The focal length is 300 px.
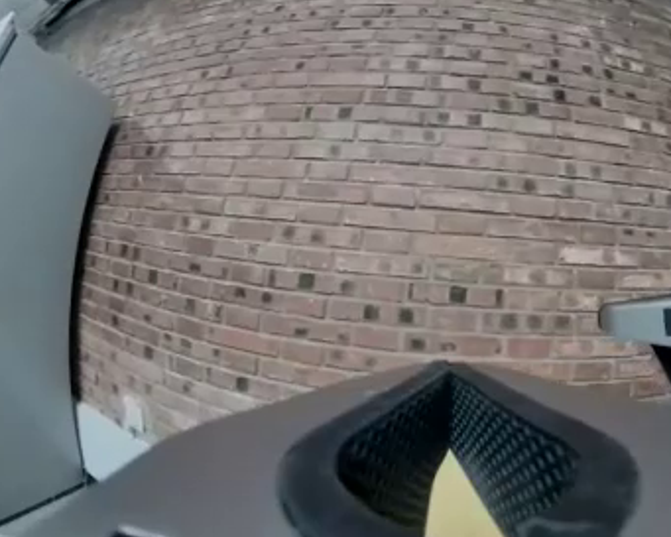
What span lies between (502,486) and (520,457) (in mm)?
16

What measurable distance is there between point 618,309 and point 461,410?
0.153m

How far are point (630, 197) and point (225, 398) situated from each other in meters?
1.264

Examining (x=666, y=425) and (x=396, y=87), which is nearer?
(x=666, y=425)

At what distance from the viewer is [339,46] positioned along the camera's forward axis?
2.693ft

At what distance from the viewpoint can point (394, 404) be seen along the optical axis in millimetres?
87

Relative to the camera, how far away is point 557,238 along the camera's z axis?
587 millimetres

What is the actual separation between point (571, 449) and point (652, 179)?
95.7 cm

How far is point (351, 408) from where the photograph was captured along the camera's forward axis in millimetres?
89

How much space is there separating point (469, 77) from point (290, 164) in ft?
1.883

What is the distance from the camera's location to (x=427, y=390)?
98 mm

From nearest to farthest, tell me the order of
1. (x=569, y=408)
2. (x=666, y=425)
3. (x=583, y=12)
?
(x=666, y=425)
(x=569, y=408)
(x=583, y=12)

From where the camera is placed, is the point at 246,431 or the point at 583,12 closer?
the point at 246,431

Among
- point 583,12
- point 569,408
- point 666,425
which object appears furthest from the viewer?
point 583,12

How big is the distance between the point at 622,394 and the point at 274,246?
39.60 inches

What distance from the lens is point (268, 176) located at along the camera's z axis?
2.803 ft

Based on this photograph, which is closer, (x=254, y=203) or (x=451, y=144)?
(x=451, y=144)

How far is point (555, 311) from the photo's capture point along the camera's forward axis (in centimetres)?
58.5

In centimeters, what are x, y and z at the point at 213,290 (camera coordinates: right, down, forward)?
(-34.7, 6.4, 88.8)

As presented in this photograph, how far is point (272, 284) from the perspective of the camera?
2.712 feet

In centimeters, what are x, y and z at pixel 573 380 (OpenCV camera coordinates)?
(55.2, 30.6, 56.1)

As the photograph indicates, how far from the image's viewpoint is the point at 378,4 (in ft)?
2.602

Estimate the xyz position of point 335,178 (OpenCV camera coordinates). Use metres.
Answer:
(-0.007, -0.239, 0.787)
